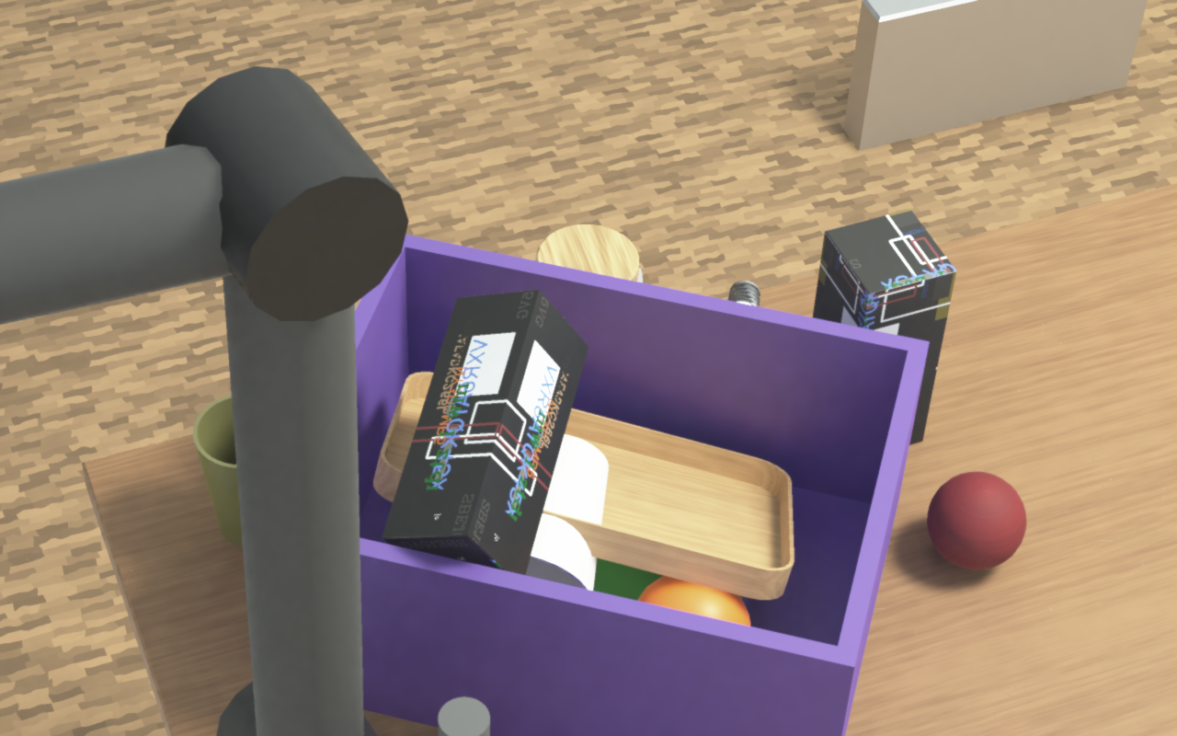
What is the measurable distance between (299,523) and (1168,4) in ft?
7.64

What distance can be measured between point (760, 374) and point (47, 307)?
0.71 metres

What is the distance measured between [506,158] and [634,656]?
1.58 metres

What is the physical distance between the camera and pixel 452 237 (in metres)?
2.93

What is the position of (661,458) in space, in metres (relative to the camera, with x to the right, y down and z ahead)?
(0.055, 0.068, 1.768)

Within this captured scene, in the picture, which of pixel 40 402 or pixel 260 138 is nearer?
pixel 260 138

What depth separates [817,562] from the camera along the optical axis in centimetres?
175.2

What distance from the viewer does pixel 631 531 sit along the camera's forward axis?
1.65 metres

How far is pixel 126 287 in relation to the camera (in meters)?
1.14

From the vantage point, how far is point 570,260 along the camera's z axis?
1.79 metres

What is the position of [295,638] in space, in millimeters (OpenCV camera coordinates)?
(-168, 155, 1355)

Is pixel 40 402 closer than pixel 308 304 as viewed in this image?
No

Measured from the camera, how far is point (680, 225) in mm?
2958

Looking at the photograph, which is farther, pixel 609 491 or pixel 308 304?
pixel 609 491

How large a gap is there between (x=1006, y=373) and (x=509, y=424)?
0.52 meters

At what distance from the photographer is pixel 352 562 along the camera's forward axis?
1338 millimetres

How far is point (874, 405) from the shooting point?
1721 millimetres
